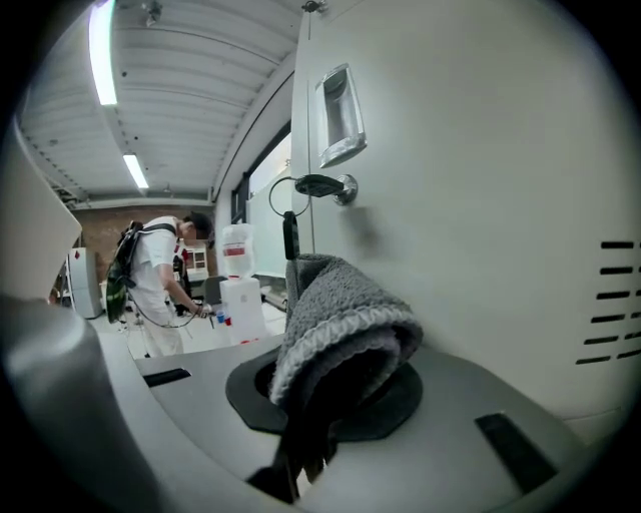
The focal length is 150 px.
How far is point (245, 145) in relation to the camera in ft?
5.845

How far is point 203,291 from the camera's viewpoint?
177.4 centimetres

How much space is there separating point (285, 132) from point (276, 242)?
1.368 metres

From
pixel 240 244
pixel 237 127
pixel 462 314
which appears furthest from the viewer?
pixel 237 127

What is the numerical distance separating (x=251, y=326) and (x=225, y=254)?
64.9 centimetres

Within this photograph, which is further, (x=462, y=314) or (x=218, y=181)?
(x=218, y=181)

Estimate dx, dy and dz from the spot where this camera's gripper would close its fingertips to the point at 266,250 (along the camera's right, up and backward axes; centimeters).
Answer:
(-78.8, 10.9, -186.5)

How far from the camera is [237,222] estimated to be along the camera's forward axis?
9.538ft

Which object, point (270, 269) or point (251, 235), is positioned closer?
point (251, 235)

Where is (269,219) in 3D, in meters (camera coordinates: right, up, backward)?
(-0.714, 0.452, -1.850)

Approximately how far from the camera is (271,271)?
190.9cm

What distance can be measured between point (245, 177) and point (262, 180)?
74.8 cm

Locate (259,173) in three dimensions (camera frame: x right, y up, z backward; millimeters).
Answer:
(-1042, 1290, -2124)

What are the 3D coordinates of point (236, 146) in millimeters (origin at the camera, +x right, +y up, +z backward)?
(-1333, 1629, -1796)

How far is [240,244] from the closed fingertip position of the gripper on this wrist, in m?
1.265

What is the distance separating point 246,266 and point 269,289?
105.7 cm

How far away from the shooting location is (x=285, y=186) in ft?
5.039

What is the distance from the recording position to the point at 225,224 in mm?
3095

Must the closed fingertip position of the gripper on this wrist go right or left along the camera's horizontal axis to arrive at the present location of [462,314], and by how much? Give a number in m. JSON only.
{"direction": "right", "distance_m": 0.142}

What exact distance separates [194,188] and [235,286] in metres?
3.857

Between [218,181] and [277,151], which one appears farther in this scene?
[218,181]

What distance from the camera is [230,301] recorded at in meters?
1.051

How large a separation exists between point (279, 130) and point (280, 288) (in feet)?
6.657

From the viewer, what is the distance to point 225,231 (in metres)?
1.145

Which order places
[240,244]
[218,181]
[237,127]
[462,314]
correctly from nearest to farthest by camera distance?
[462,314] < [240,244] < [237,127] < [218,181]

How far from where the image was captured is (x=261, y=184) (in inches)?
81.21

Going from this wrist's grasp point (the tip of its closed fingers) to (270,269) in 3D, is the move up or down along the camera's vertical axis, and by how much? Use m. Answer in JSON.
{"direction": "down", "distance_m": 0.130}
